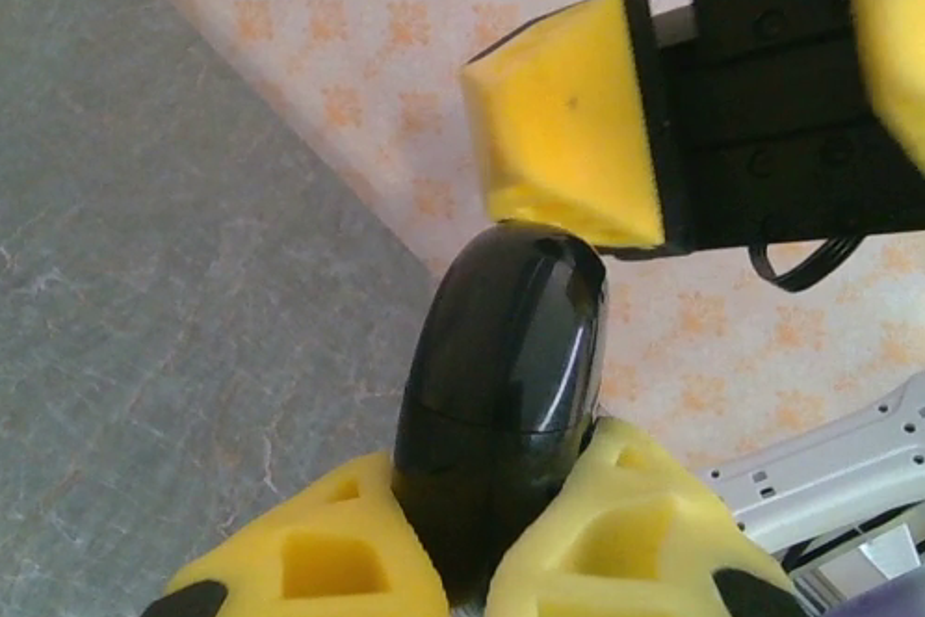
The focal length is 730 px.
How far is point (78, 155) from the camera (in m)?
0.552
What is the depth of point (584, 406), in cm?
7.8
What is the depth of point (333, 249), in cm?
68.6
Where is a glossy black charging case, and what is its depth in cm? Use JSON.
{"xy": [500, 361], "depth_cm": 7.4}
